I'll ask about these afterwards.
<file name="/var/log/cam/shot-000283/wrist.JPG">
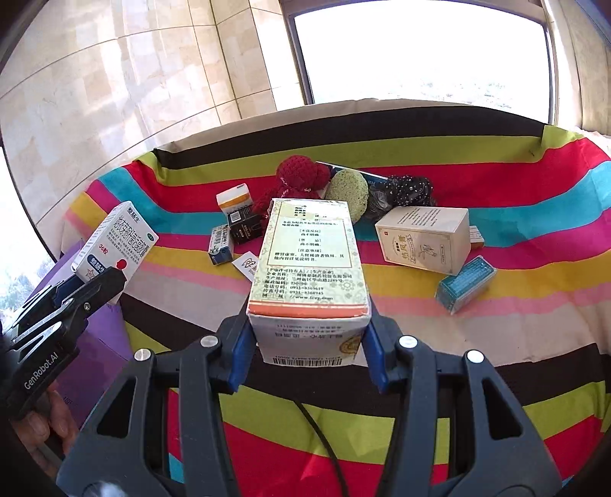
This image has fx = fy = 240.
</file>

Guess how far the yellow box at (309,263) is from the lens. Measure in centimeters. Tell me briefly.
Estimated at 11.2 centimeters.
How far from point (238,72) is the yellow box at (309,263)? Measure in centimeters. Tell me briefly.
Approximately 69.6 centimeters.
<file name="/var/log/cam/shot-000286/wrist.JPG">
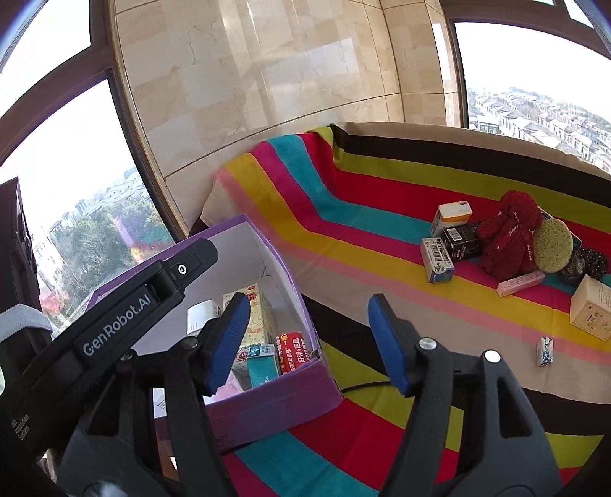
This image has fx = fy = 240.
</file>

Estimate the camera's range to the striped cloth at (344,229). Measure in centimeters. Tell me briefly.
Its depth is about 42.8 centimeters.
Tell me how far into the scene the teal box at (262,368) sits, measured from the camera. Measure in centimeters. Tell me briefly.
Close to 18.5 centimeters.
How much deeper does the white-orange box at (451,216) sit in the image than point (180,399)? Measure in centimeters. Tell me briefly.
About 23.9 centimeters.
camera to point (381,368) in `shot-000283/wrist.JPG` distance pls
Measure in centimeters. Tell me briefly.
Roughly 7.3 centimeters.
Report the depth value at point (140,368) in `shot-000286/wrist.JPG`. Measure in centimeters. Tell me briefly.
That's 6.2 centimeters.
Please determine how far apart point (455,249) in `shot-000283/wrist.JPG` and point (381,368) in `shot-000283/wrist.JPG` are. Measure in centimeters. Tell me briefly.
The distance is about 16.8 centimeters.
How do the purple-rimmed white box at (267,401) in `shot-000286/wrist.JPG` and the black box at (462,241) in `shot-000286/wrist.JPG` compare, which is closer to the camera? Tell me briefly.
That's the purple-rimmed white box.
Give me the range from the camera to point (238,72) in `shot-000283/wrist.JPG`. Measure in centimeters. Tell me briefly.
Close to 52.7 centimeters.
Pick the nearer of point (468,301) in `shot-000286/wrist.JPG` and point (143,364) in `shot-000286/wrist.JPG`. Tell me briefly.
That's point (143,364) in `shot-000286/wrist.JPG`.
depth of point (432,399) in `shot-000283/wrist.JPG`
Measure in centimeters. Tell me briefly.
Roughly 5.1 centimeters.
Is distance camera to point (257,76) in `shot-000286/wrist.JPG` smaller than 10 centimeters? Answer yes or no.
No
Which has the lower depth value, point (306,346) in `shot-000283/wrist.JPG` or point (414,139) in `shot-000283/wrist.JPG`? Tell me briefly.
Point (306,346) in `shot-000283/wrist.JPG` sits closer.
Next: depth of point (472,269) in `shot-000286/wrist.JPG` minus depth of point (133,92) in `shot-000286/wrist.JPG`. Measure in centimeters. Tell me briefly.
Roughly 9.2 centimeters farther from the camera.
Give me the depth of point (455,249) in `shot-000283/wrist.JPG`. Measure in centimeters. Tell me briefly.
Somewhere near 18.8 centimeters.
